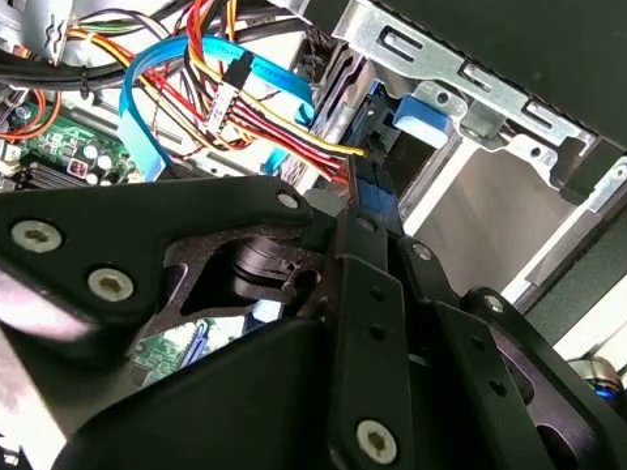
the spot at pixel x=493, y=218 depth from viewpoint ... 25 cm.
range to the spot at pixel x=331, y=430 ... 6 cm.
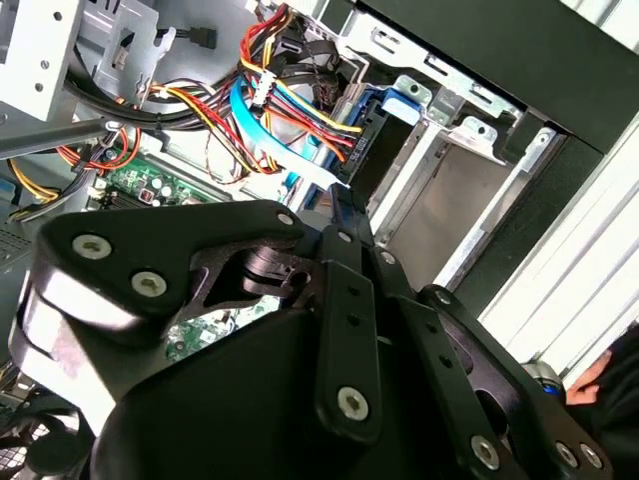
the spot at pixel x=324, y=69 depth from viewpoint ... 26 cm.
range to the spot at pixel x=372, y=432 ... 6 cm.
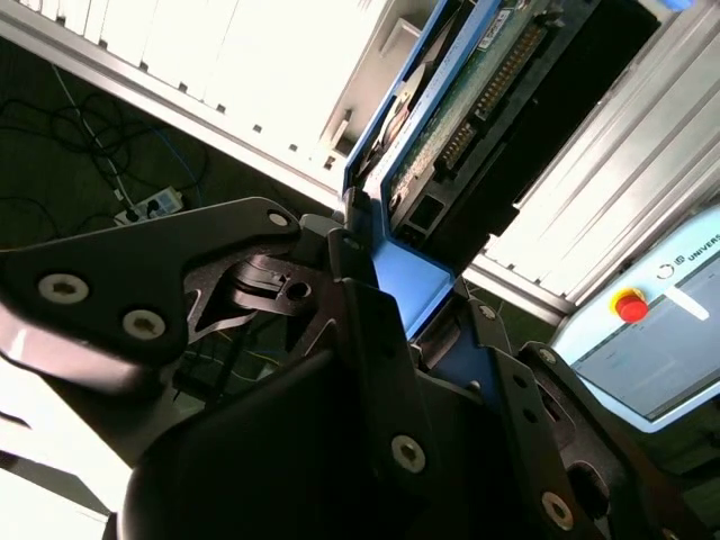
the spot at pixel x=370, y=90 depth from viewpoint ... 42 cm.
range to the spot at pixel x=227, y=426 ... 6 cm.
